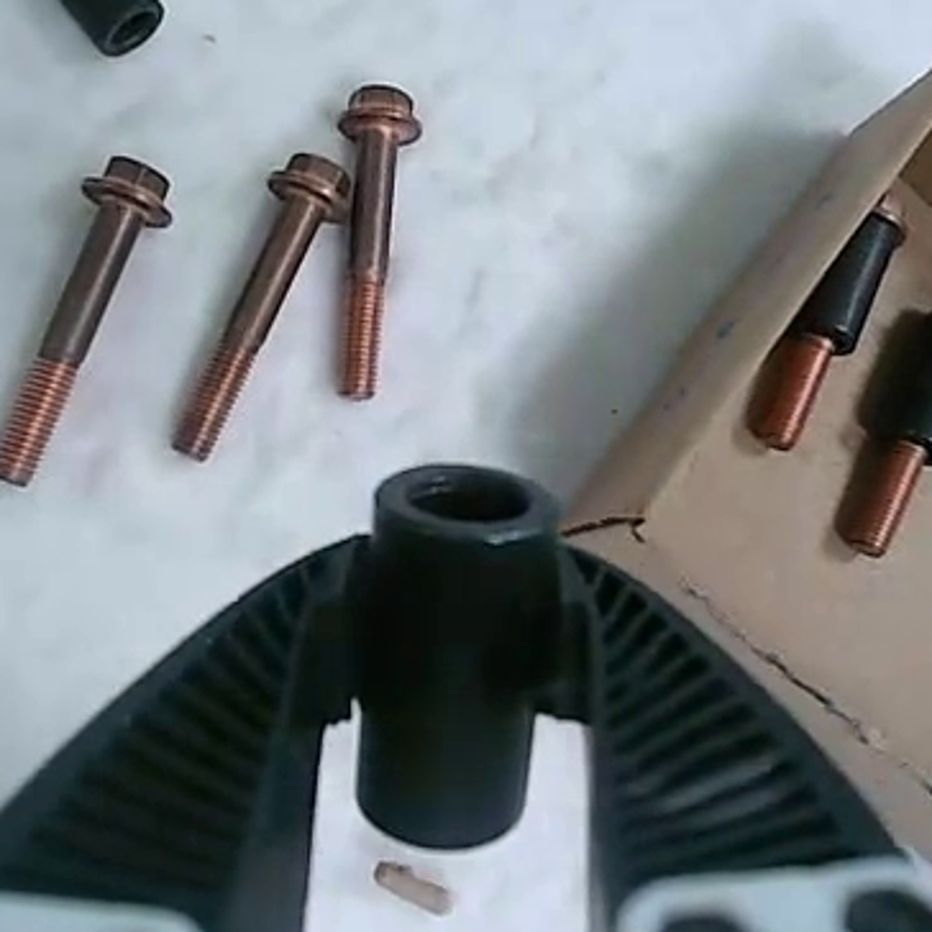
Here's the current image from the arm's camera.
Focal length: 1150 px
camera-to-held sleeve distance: 11.8 centimeters
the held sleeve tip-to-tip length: 4.2 centimeters
